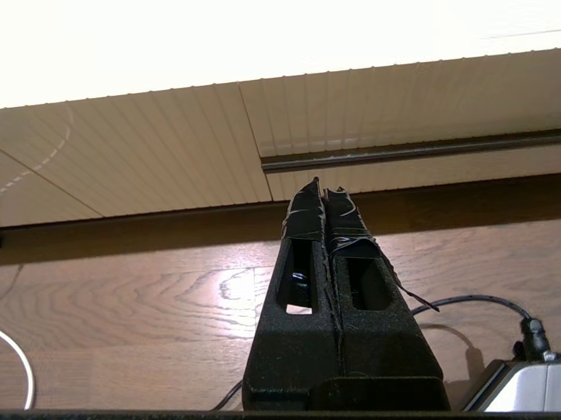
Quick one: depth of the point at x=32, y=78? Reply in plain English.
Maybe 0.41 metres.
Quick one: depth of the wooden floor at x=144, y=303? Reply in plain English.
Roughly 0.74 metres.
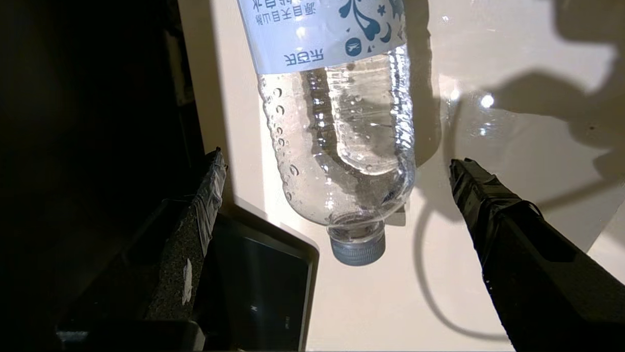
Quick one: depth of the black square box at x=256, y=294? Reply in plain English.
Maybe 0.35 metres.
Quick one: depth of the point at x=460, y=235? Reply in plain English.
Roughly 0.21 metres.
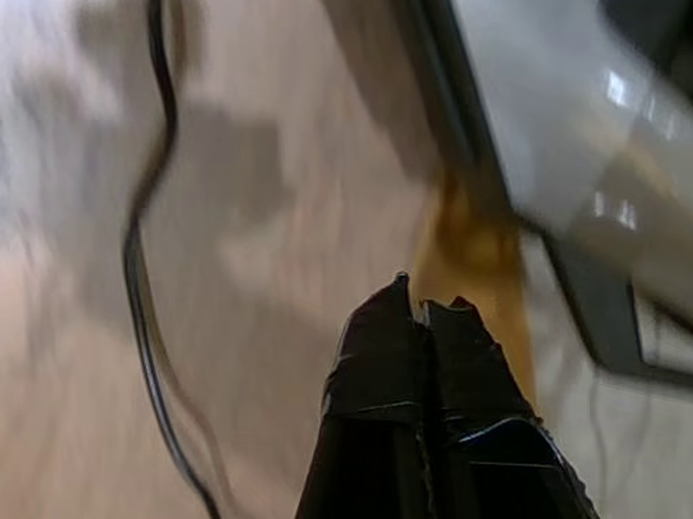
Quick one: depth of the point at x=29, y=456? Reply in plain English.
Maybe 0.65 metres.
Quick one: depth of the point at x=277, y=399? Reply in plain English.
Roughly 0.70 metres.
